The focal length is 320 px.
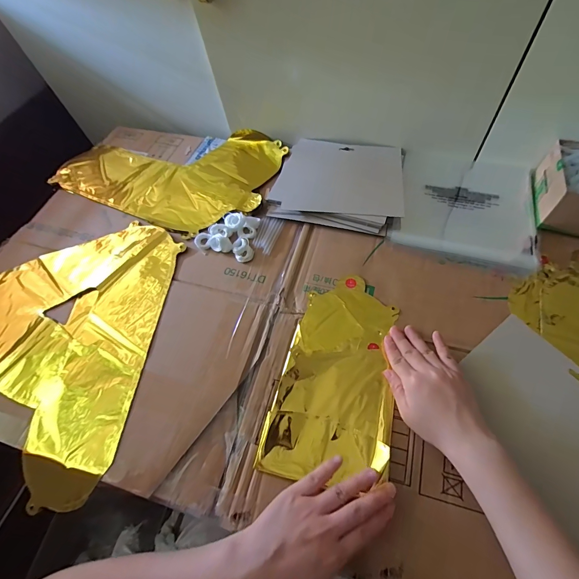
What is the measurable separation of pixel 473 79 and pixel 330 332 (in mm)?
611

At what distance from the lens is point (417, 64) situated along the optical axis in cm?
61.6

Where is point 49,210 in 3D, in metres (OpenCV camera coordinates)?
(-0.433, -0.144, 0.600)

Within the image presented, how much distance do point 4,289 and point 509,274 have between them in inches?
29.62

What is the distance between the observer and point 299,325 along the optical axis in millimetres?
430

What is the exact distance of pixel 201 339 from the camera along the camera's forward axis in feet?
1.42

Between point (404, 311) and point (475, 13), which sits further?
point (475, 13)

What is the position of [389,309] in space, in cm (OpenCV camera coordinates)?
(13.6, 2.6, 42.7)

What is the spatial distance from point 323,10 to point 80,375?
26.82 inches

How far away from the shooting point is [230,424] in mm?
389

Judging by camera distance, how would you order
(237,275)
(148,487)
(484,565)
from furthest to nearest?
(237,275), (148,487), (484,565)

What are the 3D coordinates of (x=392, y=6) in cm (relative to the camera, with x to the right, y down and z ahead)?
(18.4, -50.6, 54.5)

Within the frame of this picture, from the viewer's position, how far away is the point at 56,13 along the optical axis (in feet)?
2.59

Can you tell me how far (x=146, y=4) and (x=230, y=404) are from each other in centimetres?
121.9

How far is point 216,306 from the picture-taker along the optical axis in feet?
1.49

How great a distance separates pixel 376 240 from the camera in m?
0.49

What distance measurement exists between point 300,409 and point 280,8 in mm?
606

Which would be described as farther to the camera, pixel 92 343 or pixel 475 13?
pixel 475 13

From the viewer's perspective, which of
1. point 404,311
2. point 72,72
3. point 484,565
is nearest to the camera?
point 484,565

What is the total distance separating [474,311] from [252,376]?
0.30 meters

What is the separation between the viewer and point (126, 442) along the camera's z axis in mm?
389

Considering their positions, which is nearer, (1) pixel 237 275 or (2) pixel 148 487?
(2) pixel 148 487

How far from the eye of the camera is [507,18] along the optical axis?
0.53m
